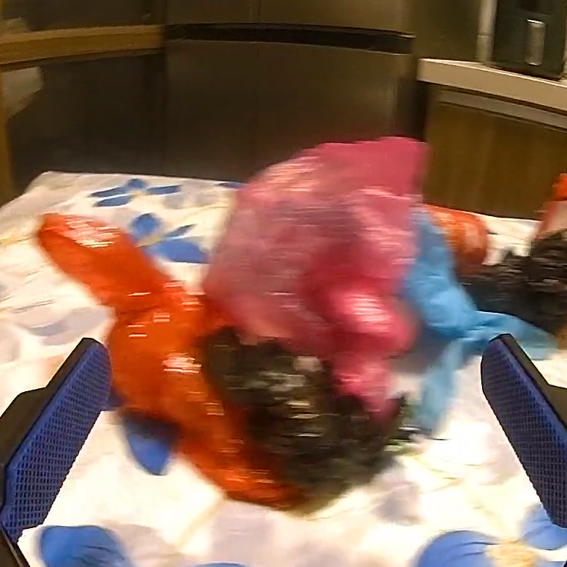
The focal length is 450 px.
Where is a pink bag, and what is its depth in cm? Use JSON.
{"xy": [312, 258], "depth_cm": 19.7}
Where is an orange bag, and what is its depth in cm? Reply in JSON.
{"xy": [161, 321], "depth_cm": 19.4}
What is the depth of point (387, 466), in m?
0.190
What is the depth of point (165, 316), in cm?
19.7
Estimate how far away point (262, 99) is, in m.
1.048
